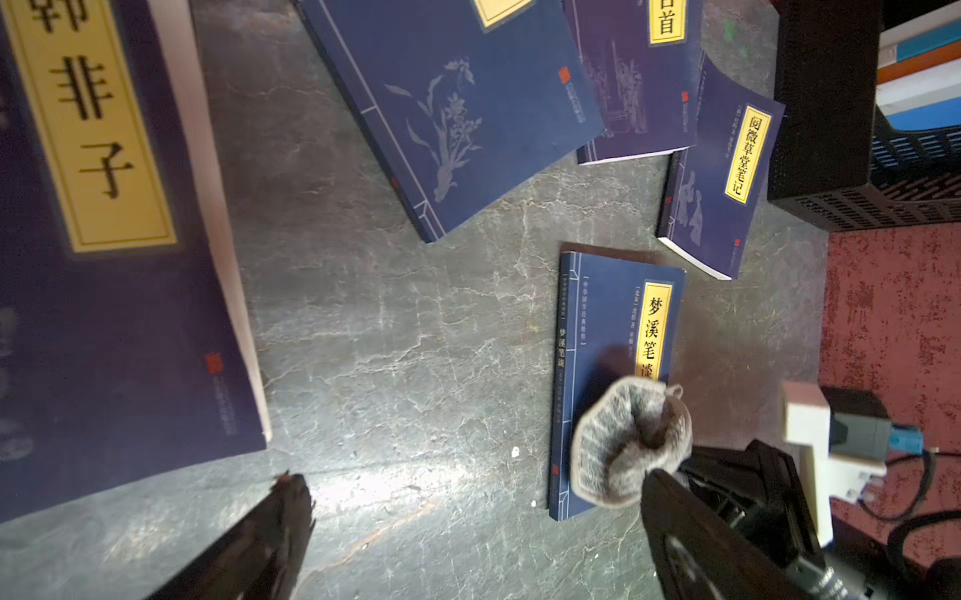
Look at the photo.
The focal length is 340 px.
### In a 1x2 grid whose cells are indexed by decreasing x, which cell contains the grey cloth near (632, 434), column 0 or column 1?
column 0

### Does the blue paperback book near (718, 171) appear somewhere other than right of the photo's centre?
no

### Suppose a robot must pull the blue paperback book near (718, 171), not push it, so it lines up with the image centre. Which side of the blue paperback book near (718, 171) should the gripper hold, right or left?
left

